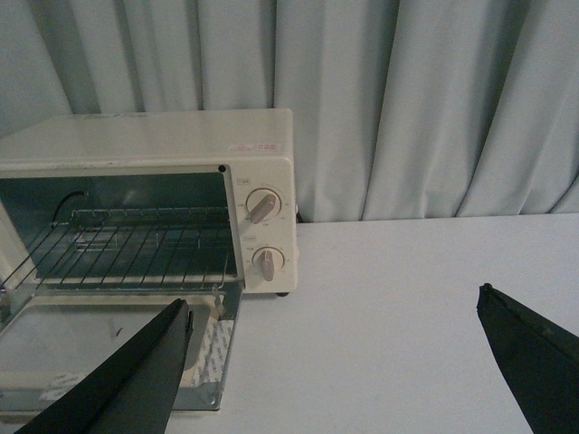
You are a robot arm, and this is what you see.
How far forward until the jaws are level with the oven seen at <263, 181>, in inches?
Something like 10.2 inches.
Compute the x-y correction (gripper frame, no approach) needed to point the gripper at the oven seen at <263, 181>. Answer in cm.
The gripper should go 3.5 centimeters to the left and 7.8 centimeters down.
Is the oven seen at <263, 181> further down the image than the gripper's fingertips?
No.
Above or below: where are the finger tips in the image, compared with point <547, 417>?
In the image, the finger tips are above point <547, 417>.
